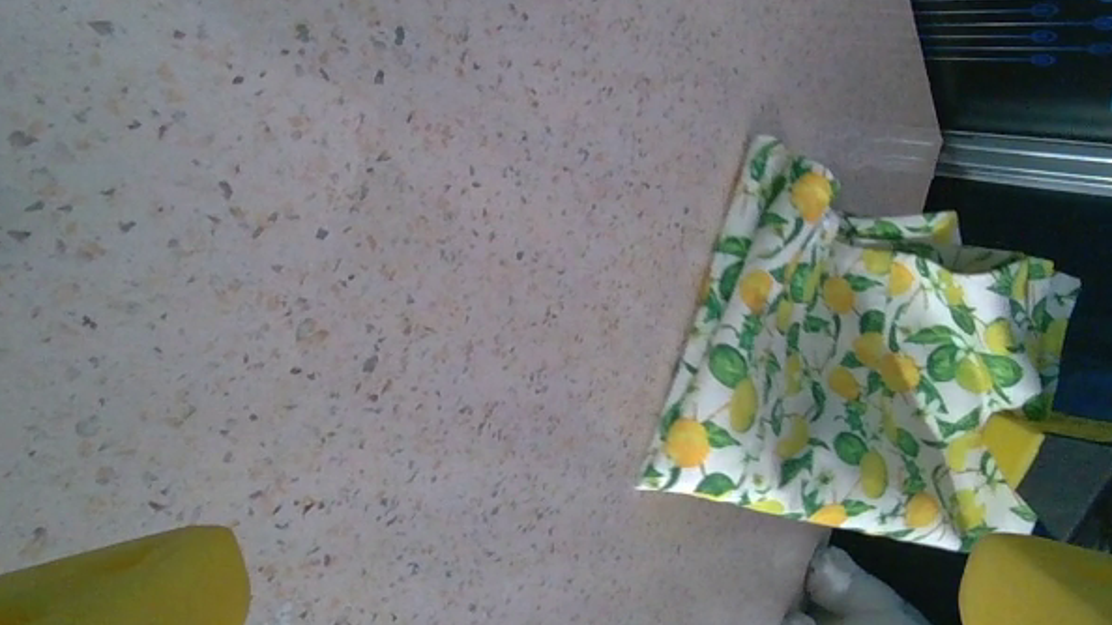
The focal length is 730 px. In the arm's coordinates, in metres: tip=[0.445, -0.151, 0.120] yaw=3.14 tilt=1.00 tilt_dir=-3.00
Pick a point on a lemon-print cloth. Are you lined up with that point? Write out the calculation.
Lemon-print cloth: at (858, 348)
Going straight down, the gripper lands at: (169, 370)
Gap right in the picture ~ 0.335 m
Gap up in the picture ~ -0.105 m (measured in the arm's xy plane; from this camera angle, the point appears above the landing spot)
Picture right, in the arm's axes = (cos(yaw), sin(yaw)) = (cos(3.14), sin(3.14)) = (-1.000, 0.002)
Picture up, in the arm's axes = (-sin(yaw), cos(yaw)) = (-0.002, -1.000)
Move = gap right * picture right + gap up * picture up = 0.335 * (-1.000, 0.002) + (-0.105) * (-0.002, -1.000) = (-0.335, 0.106) m
Goal = tip + move = (0.445, -0.151) + (-0.335, 0.106) = (0.110, -0.045) m
Length of the move = sqrt((-0.335)**2 + 0.106**2) = 0.351 m
Lined up (within 0.02 m)? 0.351 >= 0.02, so no
